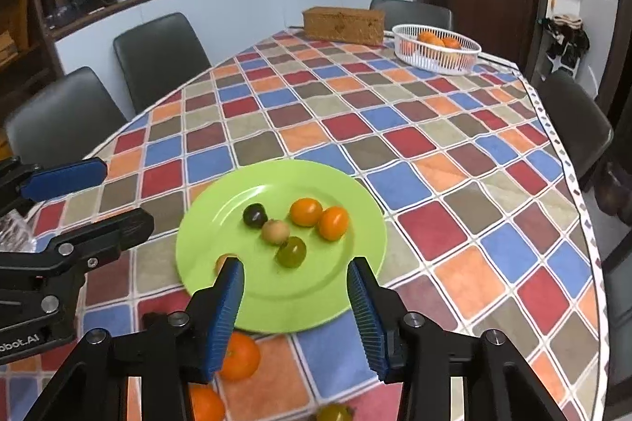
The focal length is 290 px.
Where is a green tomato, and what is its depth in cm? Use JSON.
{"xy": [292, 251], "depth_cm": 26.4}
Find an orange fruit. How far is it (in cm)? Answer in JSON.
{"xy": [242, 353], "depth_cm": 19.4}
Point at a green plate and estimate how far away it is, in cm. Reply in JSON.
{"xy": [281, 300], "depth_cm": 24.5}
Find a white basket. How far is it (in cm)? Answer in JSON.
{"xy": [443, 61], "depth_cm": 60.9}
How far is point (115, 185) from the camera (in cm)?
39.4
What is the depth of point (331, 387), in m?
0.193
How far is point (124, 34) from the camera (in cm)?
82.5
